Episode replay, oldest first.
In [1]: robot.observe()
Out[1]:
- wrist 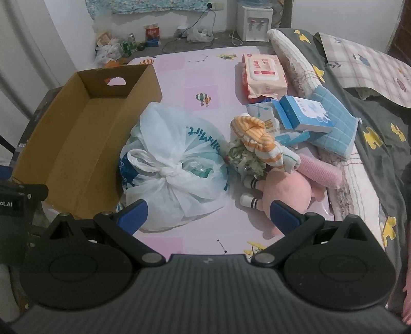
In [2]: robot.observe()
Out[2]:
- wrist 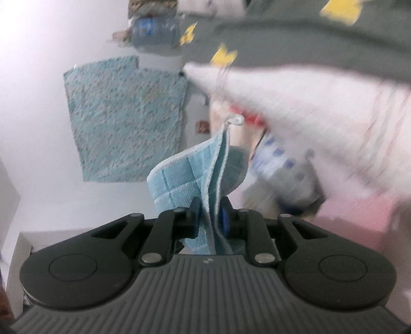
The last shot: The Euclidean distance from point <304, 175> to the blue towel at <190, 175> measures 17.1 centimeters.
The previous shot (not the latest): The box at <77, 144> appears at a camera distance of 43.7 centimeters.
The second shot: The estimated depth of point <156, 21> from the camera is 118.1 centimeters.
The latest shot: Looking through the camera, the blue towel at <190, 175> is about 13.2 centimeters away.
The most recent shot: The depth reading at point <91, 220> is 192.9 centimeters.
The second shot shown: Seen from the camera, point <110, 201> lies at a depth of 207.5 centimeters.
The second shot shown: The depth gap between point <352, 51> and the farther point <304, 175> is 13.0 centimeters.
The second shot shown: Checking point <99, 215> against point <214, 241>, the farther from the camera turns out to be point <99, 215>.
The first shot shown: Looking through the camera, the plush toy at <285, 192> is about 30.0 centimeters away.
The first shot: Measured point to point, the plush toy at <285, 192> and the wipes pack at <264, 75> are 34.5 centimeters apart.
